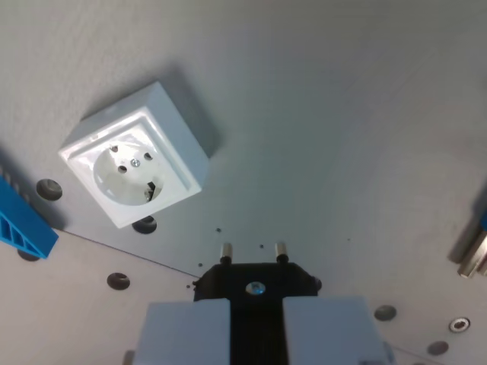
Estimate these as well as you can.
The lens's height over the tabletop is 0.289 m.
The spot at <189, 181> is 0.046 m above the tabletop.
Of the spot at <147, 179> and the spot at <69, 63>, the spot at <69, 63> is lower.
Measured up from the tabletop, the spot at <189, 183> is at 0.047 m.
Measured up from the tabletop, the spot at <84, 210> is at 0.000 m.
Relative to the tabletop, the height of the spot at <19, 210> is 0.017 m.
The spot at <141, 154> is 0.032 m above the tabletop.
